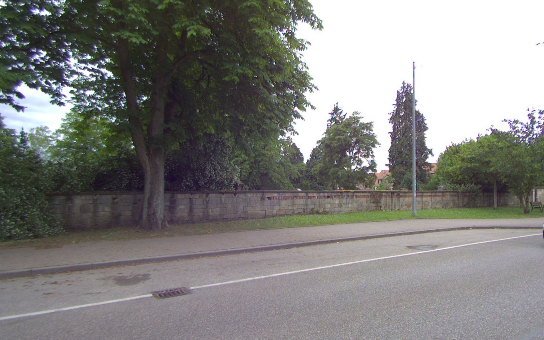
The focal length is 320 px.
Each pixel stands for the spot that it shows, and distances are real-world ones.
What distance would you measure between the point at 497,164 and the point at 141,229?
2102 cm

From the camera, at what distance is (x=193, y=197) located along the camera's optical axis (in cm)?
1420

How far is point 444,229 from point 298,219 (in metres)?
5.90

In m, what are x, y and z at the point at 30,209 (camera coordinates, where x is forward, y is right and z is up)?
(10.11, -7.32, -1.16)

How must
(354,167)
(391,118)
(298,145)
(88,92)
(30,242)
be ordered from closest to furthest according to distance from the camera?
(30,242)
(88,92)
(391,118)
(354,167)
(298,145)

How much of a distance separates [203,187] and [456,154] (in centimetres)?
2465

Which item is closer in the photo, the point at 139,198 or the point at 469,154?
the point at 139,198

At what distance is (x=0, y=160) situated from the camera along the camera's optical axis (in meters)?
9.59

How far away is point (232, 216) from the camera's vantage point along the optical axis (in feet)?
49.2

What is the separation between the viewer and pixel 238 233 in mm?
10608

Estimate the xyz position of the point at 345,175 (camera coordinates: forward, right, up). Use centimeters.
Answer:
(5288, 1232, -89)

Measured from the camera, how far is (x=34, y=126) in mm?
70417

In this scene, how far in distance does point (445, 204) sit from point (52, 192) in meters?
25.1

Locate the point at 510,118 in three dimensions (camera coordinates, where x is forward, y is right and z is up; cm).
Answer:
(1895, 1456, 304)

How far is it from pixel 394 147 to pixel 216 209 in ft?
151

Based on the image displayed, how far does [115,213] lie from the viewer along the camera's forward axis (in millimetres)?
12794

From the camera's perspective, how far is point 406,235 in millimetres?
10788

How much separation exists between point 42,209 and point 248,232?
6.77 m

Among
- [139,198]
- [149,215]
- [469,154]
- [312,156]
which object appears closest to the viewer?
[149,215]

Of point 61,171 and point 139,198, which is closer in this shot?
point 61,171

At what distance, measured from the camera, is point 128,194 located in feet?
42.9

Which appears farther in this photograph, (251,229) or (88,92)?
(88,92)

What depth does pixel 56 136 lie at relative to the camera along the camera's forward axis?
5129cm
